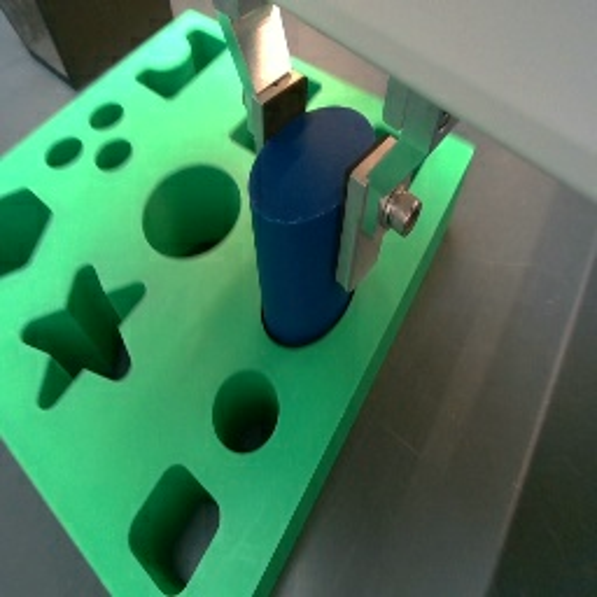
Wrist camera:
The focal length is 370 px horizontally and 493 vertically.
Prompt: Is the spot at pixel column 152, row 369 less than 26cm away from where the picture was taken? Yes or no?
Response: yes

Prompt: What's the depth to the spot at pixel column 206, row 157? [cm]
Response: 21.1cm

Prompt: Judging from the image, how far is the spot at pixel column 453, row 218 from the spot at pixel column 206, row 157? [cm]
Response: 16.8cm

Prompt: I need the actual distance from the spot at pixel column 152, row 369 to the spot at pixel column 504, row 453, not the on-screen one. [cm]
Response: 17.4cm

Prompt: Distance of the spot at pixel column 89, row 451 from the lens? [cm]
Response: 14.0cm

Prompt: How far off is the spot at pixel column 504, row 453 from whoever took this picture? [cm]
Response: 18.4cm

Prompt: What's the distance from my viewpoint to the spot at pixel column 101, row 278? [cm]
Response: 17.6cm

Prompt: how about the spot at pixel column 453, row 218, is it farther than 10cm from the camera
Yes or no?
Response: yes

